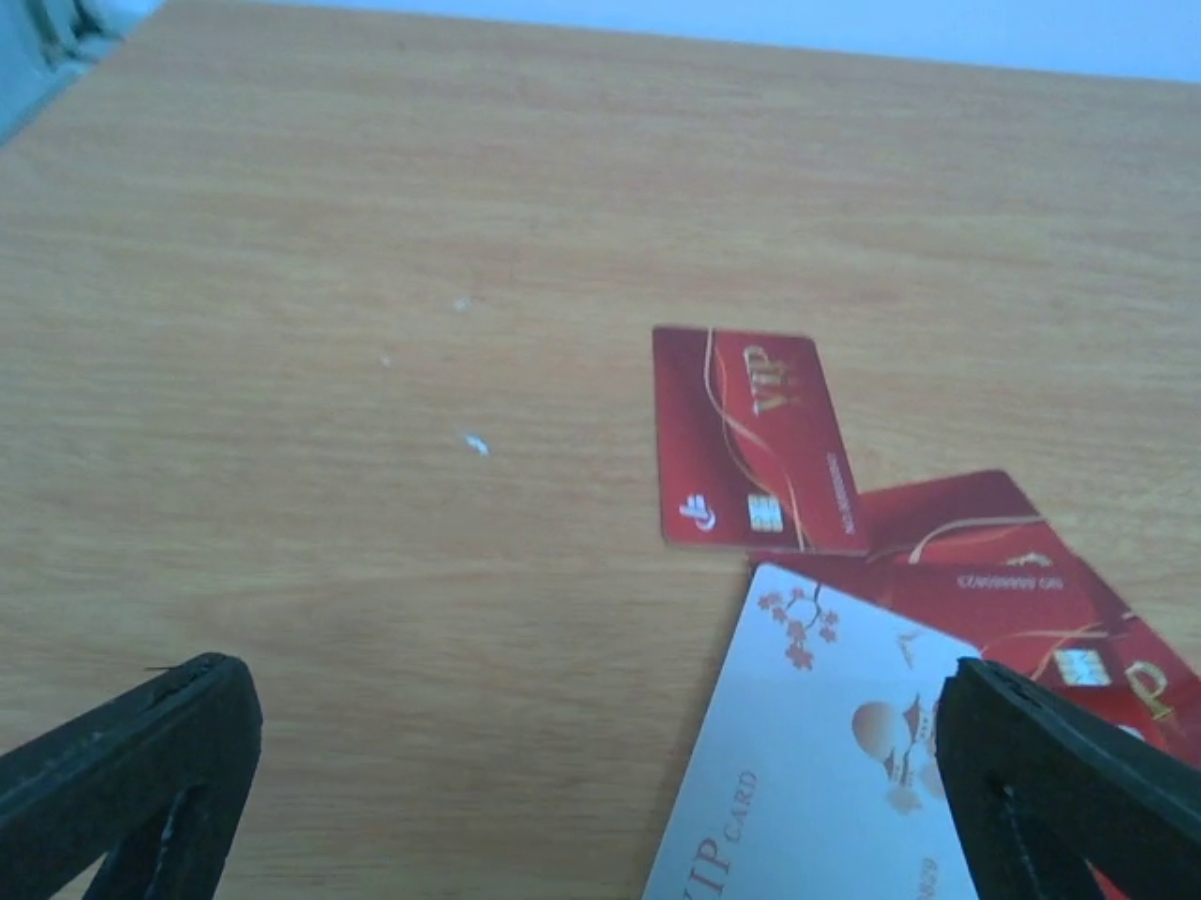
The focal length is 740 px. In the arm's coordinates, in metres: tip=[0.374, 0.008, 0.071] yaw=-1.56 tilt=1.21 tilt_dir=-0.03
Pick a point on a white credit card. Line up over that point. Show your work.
White credit card: at (811, 792)
Where the gripper would land: (570, 842)
Offset right in the picture ≈ 0.048 m
Offset up in the picture ≈ 0.009 m
Picture right, in the arm's axes = (cos(yaw), sin(yaw)) = (cos(-1.56), sin(-1.56)) = (0.011, -1.000)
Picture up, in the arm's axes = (-sin(yaw), cos(yaw)) = (1.000, 0.011)
Move = offset right * picture right + offset up * picture up = 0.048 * (0.011, -1.000) + 0.009 * (1.000, 0.011) = (0.010, -0.048) m
Target = tip + move = (0.374, 0.008) + (0.010, -0.048) = (0.384, -0.040) m
Distance to move = sqrt(0.010^2 + (-0.048)^2) = 0.049 m
Lined up to begin with (within 0.02 m)? 0.049 >= 0.02, so no
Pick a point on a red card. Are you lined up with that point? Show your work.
Red card: at (753, 454)
Where the gripper would land: (570, 842)
Offset right in the picture ≈ 0.049 m
Offset up in the picture ≈ 0.101 m
Picture right, in the arm's axes = (cos(yaw), sin(yaw)) = (cos(-1.56), sin(-1.56)) = (0.011, -1.000)
Picture up, in the arm's axes = (-sin(yaw), cos(yaw)) = (1.000, 0.011)
Move = offset right * picture right + offset up * picture up = 0.049 * (0.011, -1.000) + 0.101 * (1.000, 0.011) = (0.102, -0.048) m
Target = tip + move = (0.374, 0.008) + (0.102, -0.048) = (0.476, -0.040) m
Distance to move = sqrt(0.102^2 + (-0.048)^2) = 0.113 m
Lined up (within 0.02 m)? 0.113 >= 0.02, so no
